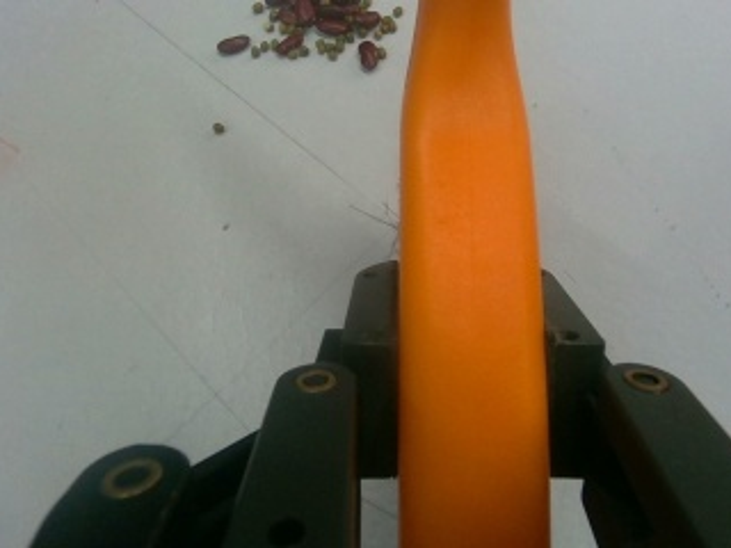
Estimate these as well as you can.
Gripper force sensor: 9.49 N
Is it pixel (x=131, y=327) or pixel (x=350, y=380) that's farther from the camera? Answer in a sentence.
Comparing pixel (x=131, y=327) with pixel (x=350, y=380), the object at greater depth is pixel (x=131, y=327).
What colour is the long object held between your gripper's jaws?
Orange
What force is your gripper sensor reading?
9.49 N
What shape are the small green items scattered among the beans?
Round
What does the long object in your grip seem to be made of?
It seems to be made of smooth plastic.
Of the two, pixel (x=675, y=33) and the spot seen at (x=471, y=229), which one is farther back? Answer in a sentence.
Comparing pixel (x=675, y=33) with the spot seen at (x=471, y=229), the object at greater depth is pixel (x=675, y=33).
